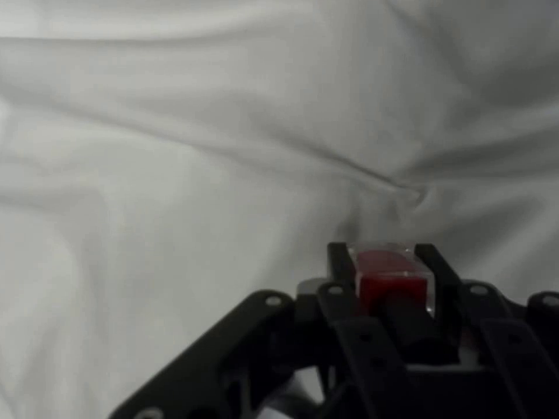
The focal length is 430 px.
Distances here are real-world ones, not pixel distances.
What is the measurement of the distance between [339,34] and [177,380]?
152 millimetres

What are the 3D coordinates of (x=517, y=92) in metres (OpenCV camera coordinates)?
(0.102, -0.050, 0.178)

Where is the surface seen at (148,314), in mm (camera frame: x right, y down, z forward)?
(-67, 54, 224)

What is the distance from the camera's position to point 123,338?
0.229 meters

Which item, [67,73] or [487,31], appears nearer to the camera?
[487,31]

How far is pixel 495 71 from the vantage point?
17.7 centimetres

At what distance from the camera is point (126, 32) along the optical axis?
0.195 m

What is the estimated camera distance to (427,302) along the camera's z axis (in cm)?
13.6

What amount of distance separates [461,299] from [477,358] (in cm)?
2.3

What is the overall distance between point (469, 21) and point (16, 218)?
0.761 ft

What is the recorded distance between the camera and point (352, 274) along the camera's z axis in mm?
141

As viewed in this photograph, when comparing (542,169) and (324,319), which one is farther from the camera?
(542,169)

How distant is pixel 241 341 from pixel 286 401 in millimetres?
138

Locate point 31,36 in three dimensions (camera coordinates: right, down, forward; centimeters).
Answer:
(-11.2, -7.9, 20.2)

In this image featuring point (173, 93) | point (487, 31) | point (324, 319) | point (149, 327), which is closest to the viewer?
point (324, 319)

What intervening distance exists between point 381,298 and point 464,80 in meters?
0.106

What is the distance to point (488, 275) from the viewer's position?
0.194 meters

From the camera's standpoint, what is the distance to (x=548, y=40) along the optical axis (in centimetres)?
17.2

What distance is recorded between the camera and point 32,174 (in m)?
0.216

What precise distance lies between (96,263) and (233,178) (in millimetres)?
84

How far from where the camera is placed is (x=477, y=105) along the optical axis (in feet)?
0.594

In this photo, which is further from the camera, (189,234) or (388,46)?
(189,234)

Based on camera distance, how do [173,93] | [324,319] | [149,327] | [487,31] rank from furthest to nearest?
[149,327] > [173,93] > [487,31] > [324,319]
